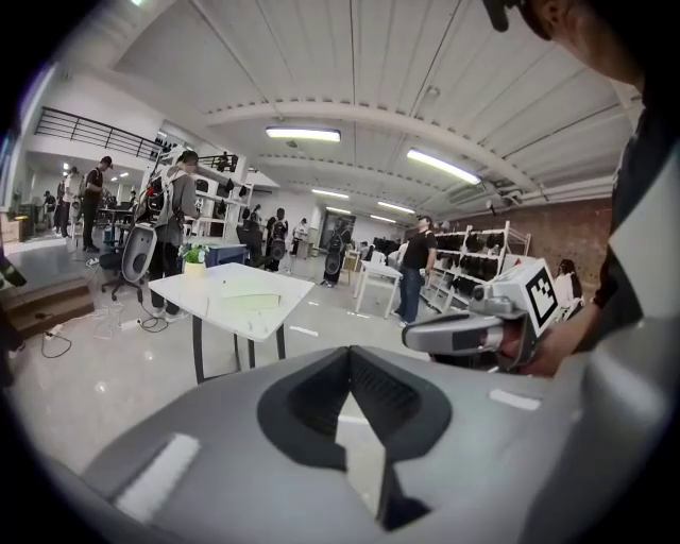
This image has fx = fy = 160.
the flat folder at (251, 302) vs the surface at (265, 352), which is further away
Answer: surface at (265, 352)
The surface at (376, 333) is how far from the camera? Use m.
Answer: 2.08
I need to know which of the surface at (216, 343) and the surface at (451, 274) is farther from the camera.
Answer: surface at (451, 274)
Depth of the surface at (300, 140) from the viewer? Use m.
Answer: 2.64
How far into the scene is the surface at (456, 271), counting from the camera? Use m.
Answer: 2.89
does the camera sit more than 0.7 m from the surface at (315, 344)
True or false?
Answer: true
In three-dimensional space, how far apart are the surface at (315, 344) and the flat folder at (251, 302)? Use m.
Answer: 1.19
